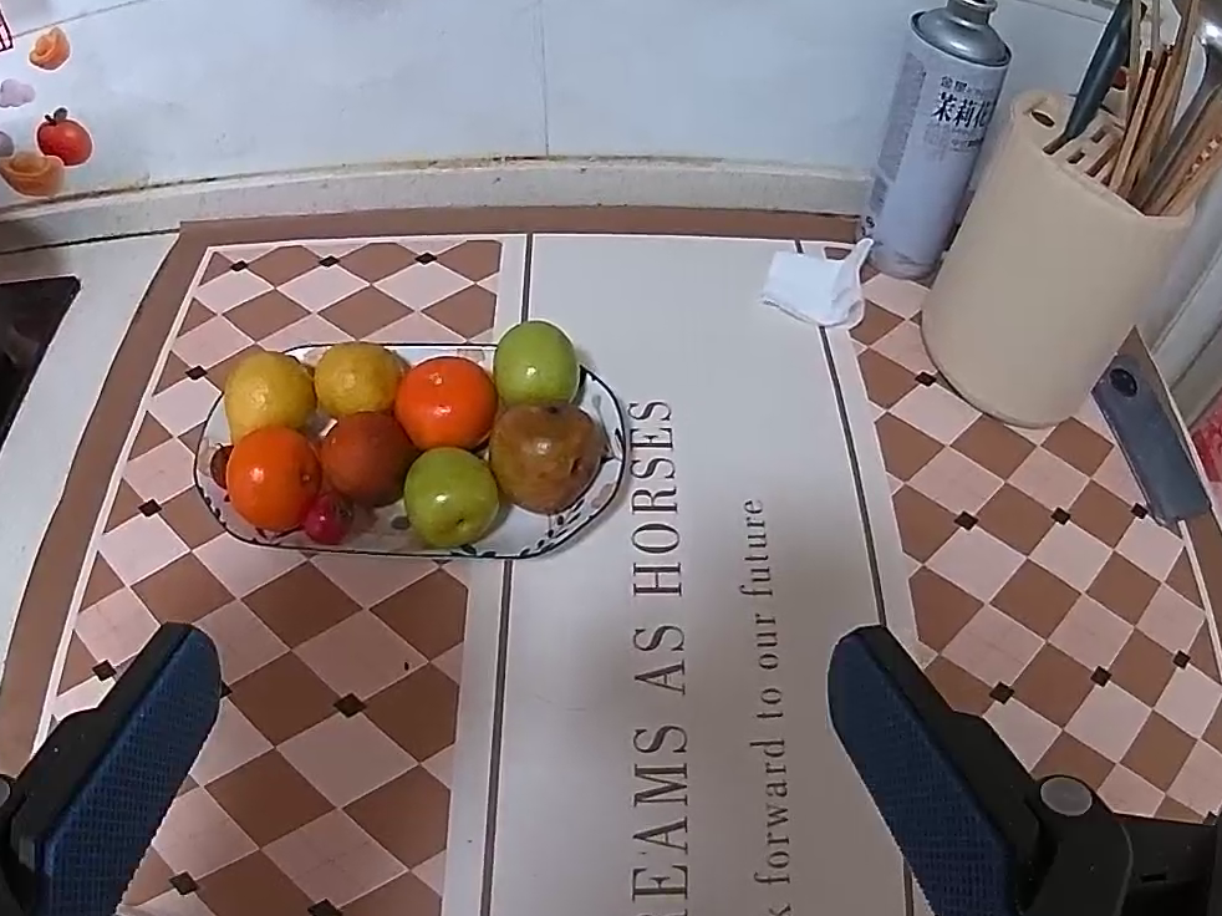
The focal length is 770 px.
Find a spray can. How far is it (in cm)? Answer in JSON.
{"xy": [951, 77], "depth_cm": 43.3}
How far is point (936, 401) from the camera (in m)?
0.506
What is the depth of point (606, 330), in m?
0.559
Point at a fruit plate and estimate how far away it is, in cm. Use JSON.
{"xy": [523, 533], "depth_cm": 45.0}
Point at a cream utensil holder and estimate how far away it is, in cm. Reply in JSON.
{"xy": [1048, 274], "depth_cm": 39.5}
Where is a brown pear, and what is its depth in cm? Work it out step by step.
Location: (543, 448)
Endpoints: (489, 459), (602, 459)
Size in the image = 602 - 489 = 113 px
True size: about 6.5 cm
Depth = focal length * true size / size in the image = 770 * 6.5 / 113 = 44.3 cm
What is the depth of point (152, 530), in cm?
47.7
